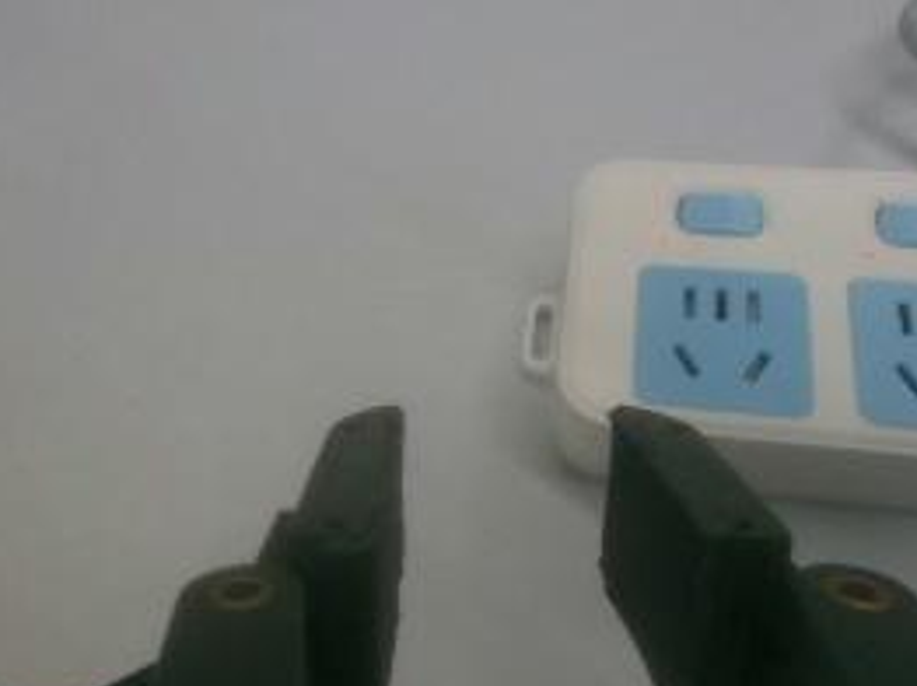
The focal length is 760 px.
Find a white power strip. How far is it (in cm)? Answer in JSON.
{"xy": [908, 330], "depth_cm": 15.0}
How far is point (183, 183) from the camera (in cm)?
22.6
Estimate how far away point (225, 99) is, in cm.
24.1
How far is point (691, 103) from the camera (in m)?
0.223
